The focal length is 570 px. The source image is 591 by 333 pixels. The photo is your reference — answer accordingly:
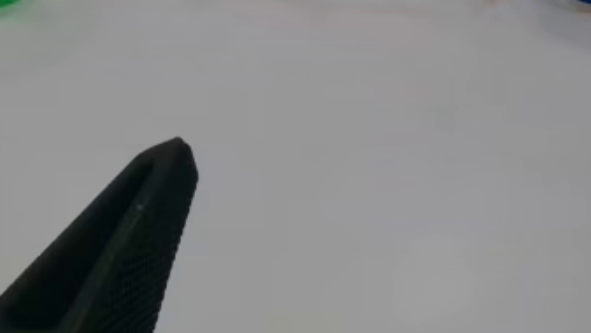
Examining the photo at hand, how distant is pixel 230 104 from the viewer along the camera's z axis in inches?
14.51

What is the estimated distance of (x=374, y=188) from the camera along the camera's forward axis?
313 millimetres

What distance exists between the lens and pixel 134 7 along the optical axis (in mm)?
457

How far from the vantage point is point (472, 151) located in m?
0.335

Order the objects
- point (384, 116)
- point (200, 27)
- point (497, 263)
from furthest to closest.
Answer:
point (200, 27) > point (384, 116) > point (497, 263)

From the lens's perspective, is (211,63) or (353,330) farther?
(211,63)

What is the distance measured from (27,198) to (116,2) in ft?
0.685

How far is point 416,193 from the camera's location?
0.309 meters

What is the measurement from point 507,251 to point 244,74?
0.688ft

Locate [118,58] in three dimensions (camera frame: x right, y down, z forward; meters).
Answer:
(-0.117, -0.072, 0.406)

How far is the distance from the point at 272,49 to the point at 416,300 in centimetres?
22.5

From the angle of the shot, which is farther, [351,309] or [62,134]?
[62,134]

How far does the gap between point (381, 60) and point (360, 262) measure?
0.595ft

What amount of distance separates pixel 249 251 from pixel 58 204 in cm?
10.3

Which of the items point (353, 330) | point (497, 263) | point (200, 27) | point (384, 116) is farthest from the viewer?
point (200, 27)

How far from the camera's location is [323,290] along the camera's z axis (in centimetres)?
26.5

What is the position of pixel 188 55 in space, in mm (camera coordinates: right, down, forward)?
(-72, -76, 409)

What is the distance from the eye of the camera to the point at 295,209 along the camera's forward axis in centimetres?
30.2

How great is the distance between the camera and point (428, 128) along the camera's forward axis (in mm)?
350

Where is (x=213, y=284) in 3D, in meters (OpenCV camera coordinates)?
(-0.037, 0.055, 0.269)

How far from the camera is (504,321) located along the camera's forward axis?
9.82 inches

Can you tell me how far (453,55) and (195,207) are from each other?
223 mm
